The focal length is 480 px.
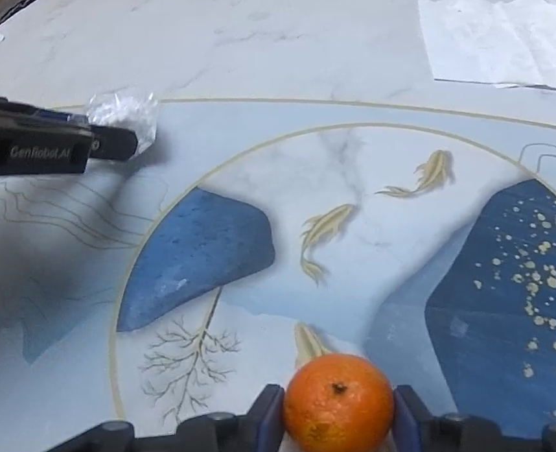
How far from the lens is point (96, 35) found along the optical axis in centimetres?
44.6

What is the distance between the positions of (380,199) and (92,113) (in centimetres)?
17.2

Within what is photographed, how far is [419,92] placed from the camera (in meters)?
0.312

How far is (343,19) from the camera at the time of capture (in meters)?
0.392

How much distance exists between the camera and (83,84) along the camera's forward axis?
1.248 ft

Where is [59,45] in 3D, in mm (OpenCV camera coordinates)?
(-233, -193, 450)

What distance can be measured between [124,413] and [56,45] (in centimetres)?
41.5

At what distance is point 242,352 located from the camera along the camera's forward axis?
205 millimetres

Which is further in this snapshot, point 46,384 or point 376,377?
point 46,384

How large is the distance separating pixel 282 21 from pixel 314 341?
0.302 metres

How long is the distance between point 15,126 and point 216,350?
128 millimetres

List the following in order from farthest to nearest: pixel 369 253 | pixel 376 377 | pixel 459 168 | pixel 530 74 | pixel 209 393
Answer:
pixel 530 74, pixel 459 168, pixel 369 253, pixel 209 393, pixel 376 377

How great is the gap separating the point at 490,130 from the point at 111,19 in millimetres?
401

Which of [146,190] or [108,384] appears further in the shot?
[146,190]

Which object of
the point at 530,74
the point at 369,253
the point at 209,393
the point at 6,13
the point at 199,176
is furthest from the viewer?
the point at 6,13

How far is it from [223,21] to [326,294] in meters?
0.304

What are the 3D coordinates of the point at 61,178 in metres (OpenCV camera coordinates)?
(-0.145, -0.034, 0.301)

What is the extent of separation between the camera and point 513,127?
0.923 ft

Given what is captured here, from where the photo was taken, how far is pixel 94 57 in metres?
0.413

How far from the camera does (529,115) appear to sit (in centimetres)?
28.8

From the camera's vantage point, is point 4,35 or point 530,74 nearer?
point 530,74

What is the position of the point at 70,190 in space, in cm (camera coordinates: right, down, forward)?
(-13.4, -2.5, 29.2)

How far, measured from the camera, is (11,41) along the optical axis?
499 millimetres
